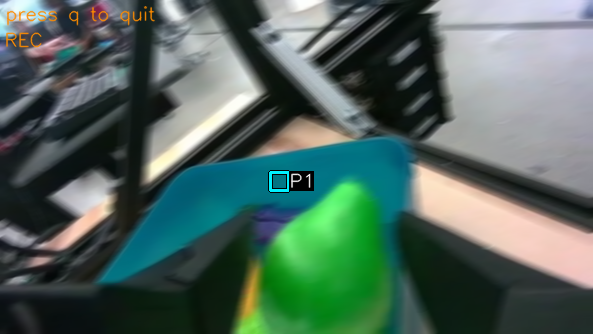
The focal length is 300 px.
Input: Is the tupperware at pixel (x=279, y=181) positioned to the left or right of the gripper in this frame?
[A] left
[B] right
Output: [A] left
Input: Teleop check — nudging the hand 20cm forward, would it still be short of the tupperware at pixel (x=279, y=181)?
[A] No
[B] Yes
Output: [A] No
